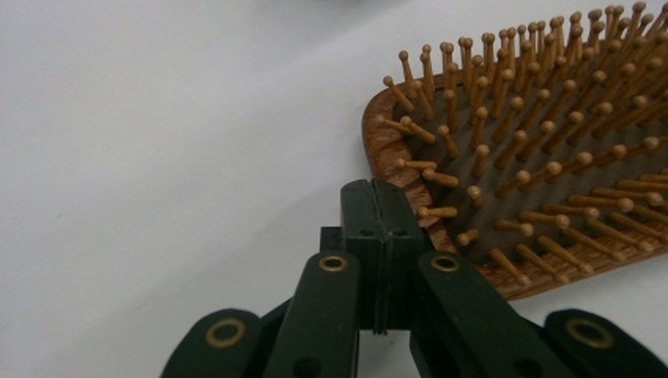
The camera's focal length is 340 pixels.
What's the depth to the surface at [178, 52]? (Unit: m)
Its depth is about 0.162m.
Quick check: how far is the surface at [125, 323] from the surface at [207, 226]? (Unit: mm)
I get 38mm.
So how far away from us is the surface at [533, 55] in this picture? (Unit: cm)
The camera is 10.6cm from the surface at [533, 55].
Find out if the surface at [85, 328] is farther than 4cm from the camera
Yes.
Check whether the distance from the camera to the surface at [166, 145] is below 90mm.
No.
